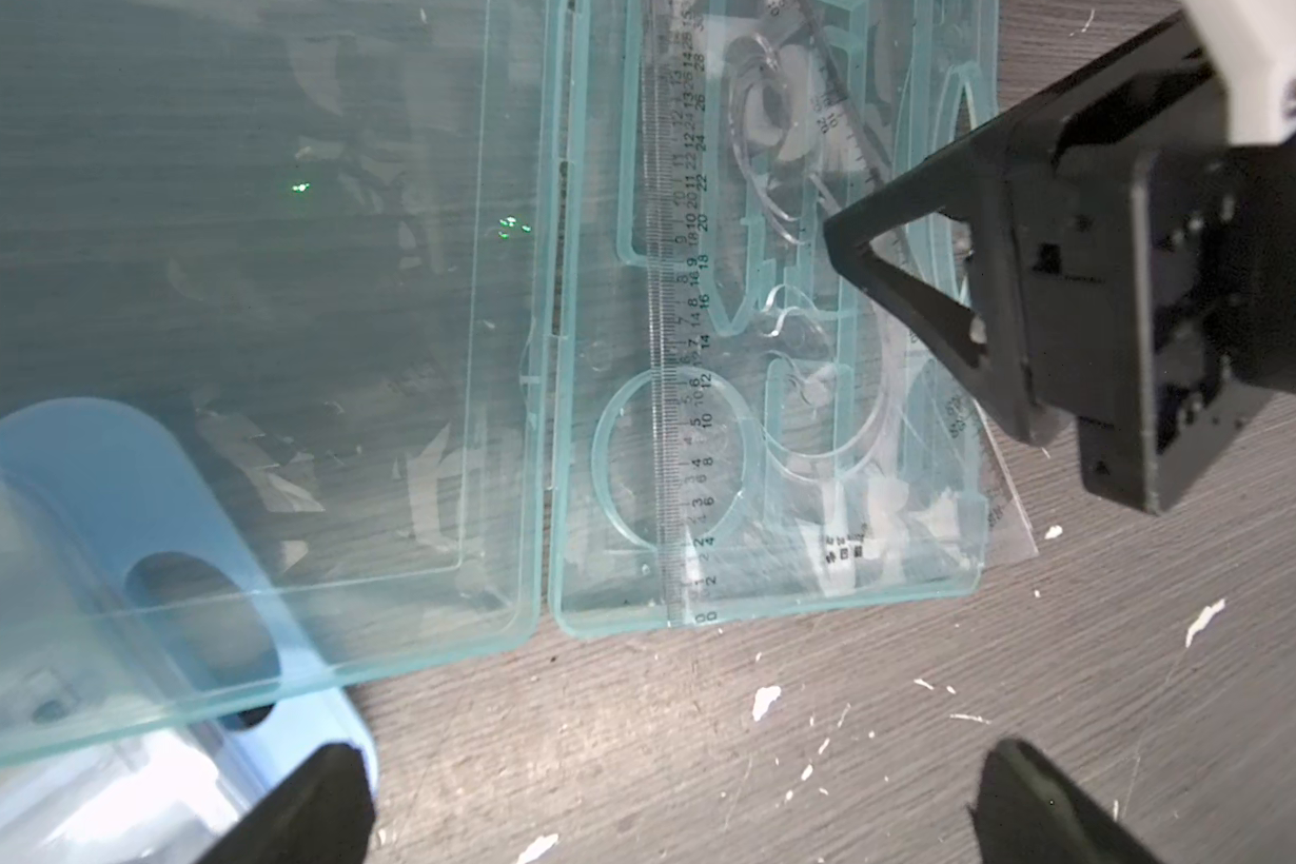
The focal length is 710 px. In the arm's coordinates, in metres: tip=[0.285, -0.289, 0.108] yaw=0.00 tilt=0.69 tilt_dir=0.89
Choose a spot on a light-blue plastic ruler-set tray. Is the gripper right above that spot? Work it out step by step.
Light-blue plastic ruler-set tray: at (160, 269)
Spot straight below the gripper: (485, 624)
Gap right in the image: about -0.069 m
Gap up in the image: about 0.077 m
Image right, in the arm's axes = (cos(yaw), sin(yaw)) = (cos(0.00), sin(0.00)) = (1.000, 0.000)
Image up, in the arm's axes = (-sin(yaw), cos(yaw)) = (0.000, 1.000)
Move = gap right * image right + gap up * image up = -0.069 * (1.000, 0.000) + 0.077 * (0.000, 1.000) = (-0.069, 0.077) m
New position = tip + move = (0.285, -0.289) + (-0.069, 0.077) = (0.216, -0.212) m
Distance to move = sqrt((-0.069)^2 + 0.077^2) = 0.103 m
Lined up (within 0.02 m)? 0.103 >= 0.02, so no
